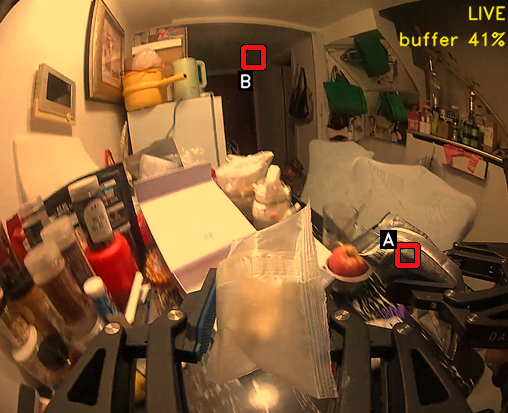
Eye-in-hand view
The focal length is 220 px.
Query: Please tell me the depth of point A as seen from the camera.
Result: about 11.1 cm
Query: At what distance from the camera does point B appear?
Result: about 272.0 cm
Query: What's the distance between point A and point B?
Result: about 348.6 cm
